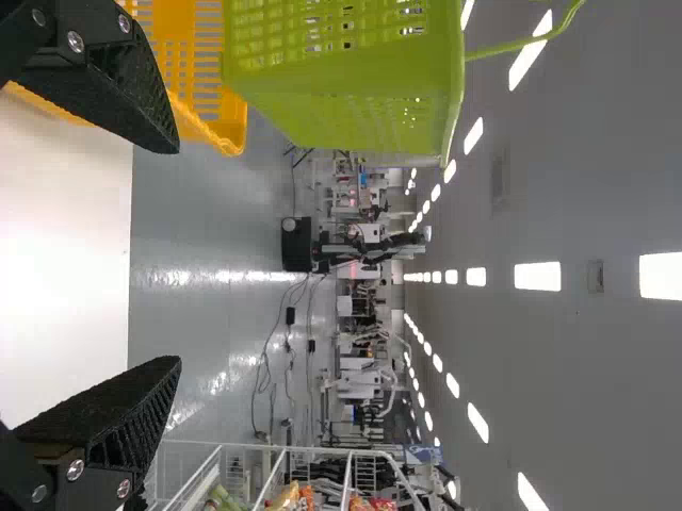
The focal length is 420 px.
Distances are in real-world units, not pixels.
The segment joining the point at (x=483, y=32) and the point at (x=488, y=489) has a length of 6.68 metres.
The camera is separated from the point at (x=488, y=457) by 5.97 metres.
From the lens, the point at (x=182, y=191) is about 2.24 metres away.
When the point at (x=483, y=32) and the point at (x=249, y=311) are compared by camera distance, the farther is the point at (x=483, y=32).
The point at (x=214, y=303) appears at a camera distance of 2.67 metres.
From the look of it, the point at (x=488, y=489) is 5.98 metres from the camera.
